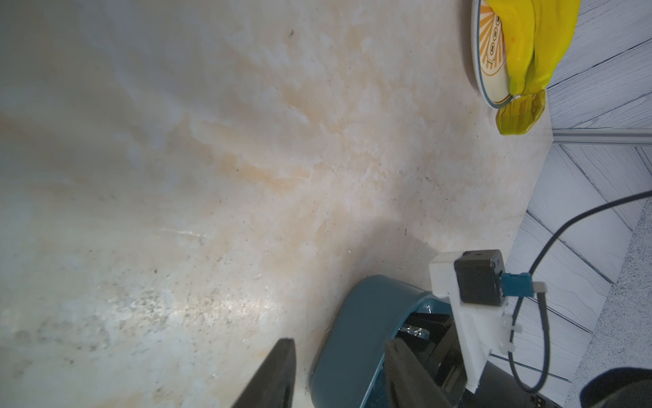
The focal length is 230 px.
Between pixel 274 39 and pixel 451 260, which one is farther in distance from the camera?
pixel 451 260

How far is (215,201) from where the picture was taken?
0.432 feet

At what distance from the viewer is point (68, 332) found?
106 mm

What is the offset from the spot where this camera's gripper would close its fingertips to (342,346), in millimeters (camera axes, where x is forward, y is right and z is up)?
(107, 10, -61)

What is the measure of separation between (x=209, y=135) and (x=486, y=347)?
9.19 inches

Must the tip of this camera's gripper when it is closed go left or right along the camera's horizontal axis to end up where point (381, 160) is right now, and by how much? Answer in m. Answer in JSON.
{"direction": "right", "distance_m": 0.046}

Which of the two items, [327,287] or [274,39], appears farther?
[327,287]

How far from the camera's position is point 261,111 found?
13.5 cm

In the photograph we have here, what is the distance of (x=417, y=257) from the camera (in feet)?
1.011

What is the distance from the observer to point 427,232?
1.003 feet

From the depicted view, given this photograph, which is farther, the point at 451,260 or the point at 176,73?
the point at 451,260

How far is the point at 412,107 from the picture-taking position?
0.729ft

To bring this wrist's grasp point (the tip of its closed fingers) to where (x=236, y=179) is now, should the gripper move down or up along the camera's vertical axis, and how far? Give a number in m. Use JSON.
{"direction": "up", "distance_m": 0.069}

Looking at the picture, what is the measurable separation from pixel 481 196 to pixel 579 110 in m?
0.426

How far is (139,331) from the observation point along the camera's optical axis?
124mm

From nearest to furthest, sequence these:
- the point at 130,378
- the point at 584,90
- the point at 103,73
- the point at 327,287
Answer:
1. the point at 103,73
2. the point at 130,378
3. the point at 327,287
4. the point at 584,90

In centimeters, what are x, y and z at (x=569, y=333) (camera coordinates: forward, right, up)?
(58.8, 61.7, -29.2)

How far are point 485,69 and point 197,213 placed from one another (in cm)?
34.1

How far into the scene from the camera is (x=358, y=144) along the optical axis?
7.45 inches

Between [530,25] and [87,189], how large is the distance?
0.405m

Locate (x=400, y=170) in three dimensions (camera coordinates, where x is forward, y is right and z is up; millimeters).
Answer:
(235, 71, 40)

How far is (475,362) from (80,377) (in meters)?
0.238

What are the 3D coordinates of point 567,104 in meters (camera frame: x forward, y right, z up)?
(0.547, 0.568, 0.244)

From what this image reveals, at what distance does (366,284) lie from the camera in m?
0.226

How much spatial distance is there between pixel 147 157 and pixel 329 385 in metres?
0.204

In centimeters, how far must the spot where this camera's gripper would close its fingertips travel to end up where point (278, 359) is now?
2.6

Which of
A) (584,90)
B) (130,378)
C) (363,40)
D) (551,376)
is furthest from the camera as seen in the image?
(551,376)
